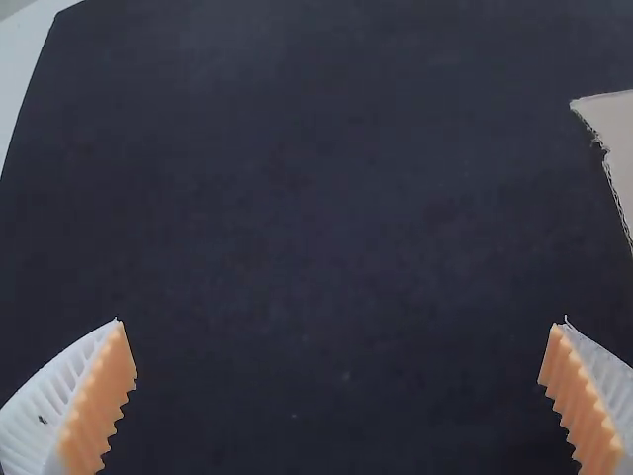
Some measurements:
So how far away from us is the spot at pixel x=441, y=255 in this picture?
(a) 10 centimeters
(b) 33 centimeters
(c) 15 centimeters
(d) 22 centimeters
b
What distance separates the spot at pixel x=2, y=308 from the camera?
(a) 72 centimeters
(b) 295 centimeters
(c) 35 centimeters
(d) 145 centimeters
c
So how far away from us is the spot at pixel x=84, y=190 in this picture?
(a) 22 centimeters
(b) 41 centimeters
b
